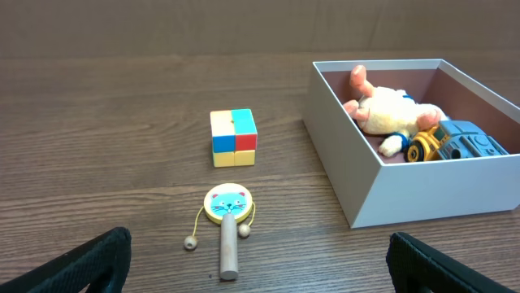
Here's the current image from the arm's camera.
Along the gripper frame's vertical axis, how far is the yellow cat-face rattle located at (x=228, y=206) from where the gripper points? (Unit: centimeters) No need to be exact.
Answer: 10 centimeters down
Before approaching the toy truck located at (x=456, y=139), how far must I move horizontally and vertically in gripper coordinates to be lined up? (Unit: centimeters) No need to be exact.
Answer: 20 centimeters right, 4 centimeters down
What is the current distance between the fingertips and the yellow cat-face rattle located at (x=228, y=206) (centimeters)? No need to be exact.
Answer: 18 centimeters
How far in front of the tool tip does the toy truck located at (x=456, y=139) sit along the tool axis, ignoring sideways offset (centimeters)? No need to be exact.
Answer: 18 centimeters
